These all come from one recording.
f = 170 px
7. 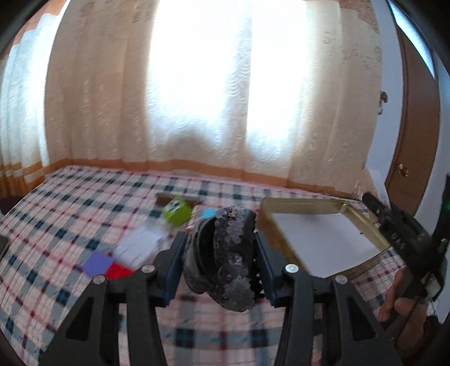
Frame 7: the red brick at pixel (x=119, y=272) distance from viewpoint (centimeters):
17.0
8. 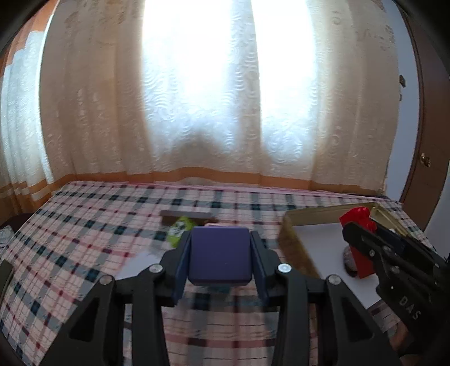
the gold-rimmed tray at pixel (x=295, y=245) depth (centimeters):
20.7
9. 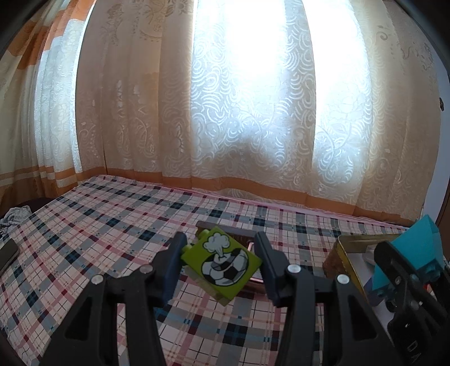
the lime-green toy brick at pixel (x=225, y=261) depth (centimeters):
9.2
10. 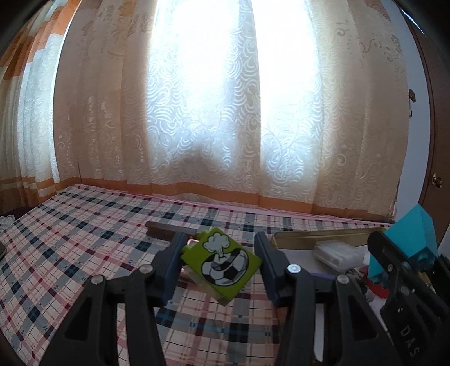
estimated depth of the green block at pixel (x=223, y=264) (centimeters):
9.0
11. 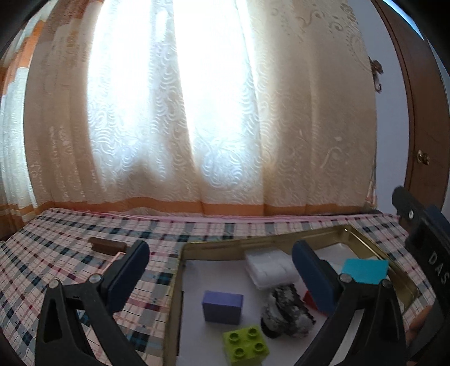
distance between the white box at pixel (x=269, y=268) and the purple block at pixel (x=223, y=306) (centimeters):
7.1
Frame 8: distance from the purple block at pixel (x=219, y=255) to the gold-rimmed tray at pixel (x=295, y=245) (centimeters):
15.1
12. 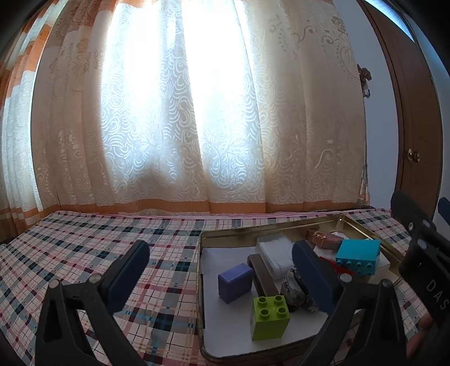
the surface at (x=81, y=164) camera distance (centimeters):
40.2
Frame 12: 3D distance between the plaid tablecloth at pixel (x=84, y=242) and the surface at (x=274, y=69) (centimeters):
60.4
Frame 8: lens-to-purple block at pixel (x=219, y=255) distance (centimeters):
10.0
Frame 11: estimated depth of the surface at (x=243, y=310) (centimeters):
16.6
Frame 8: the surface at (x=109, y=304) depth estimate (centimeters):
5.0
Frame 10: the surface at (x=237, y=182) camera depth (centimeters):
39.8
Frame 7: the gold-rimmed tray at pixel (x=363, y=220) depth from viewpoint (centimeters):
32.3
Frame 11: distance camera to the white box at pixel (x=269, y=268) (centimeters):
17.9
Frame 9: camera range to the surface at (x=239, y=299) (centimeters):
16.8
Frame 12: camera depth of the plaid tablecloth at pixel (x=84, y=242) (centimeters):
29.2
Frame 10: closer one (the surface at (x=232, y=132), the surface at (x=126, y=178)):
surface at (x=232, y=132)
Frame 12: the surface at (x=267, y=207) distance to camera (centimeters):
44.0
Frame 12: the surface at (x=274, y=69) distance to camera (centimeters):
32.1
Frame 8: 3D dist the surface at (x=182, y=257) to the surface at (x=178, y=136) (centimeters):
36.0
